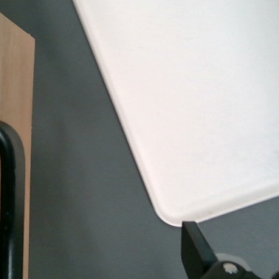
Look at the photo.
Q1. Measure point 250,114 to point 189,86, straight line. Use cm.
A1. 8.8 centimeters.

Q2. Distance of point 120,194 from the lens (cm)?
A2. 40.1 centimeters.

Q3. Could you estimate how far point 236,165 is from the camera (cm)?
A3. 39.5 centimeters.

Q4. Depth reading at point 189,86 (cm)?
A4. 38.4 centimeters.

